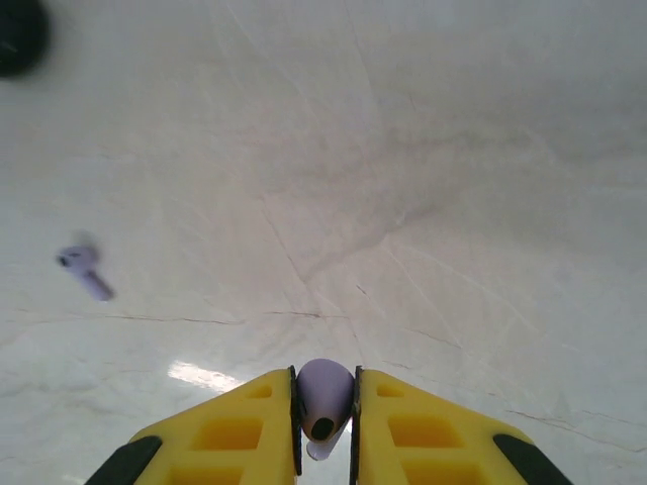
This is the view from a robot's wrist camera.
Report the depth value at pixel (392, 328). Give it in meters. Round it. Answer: 0.17
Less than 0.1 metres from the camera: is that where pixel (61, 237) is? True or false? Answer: False
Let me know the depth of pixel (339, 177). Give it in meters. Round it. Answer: 0.17
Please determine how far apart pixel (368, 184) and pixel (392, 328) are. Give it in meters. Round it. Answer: 0.06
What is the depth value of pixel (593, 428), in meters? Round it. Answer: 0.16
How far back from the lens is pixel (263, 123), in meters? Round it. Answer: 0.18
